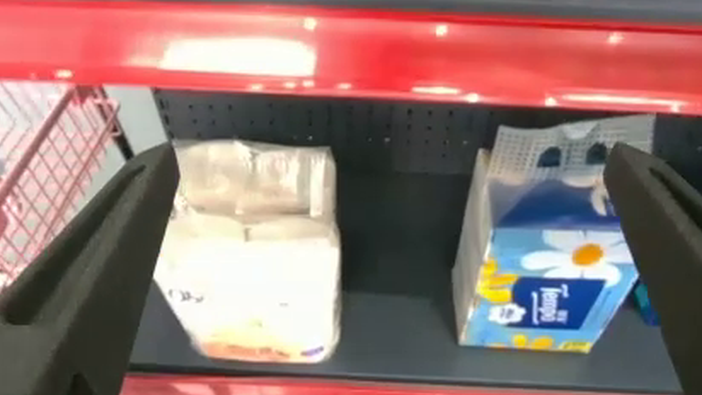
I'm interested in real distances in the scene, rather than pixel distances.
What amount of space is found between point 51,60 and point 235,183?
10.10 inches

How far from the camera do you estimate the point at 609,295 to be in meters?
0.466

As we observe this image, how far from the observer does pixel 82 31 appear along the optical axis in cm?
24.1

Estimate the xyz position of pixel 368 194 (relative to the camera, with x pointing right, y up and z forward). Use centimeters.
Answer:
(2.1, 0.3, 67.3)

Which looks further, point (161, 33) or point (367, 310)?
point (367, 310)

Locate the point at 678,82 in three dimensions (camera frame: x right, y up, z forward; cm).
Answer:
(14.1, 5.0, 23.9)

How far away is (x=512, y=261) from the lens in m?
0.437

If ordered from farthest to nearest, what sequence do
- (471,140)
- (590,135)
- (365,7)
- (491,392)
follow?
(471,140)
(491,392)
(590,135)
(365,7)

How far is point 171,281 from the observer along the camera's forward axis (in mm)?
450

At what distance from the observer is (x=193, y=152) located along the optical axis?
0.513 metres

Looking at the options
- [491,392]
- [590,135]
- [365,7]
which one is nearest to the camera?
[365,7]

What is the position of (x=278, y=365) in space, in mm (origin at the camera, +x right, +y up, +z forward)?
(-69, -160, 536)

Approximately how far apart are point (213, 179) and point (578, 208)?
0.997 ft

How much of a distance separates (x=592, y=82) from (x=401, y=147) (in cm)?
43.1

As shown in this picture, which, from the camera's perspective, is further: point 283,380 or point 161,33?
point 283,380

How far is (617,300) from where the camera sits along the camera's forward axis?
47.2 cm

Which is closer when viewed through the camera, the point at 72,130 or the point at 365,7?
the point at 365,7

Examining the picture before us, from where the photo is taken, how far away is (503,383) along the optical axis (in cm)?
52.8

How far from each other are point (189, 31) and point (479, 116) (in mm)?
449

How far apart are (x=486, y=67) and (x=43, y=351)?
20.7cm

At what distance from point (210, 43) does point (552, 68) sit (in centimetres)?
14.8

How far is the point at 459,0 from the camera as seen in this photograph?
0.767ft

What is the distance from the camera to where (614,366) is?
1.768 feet
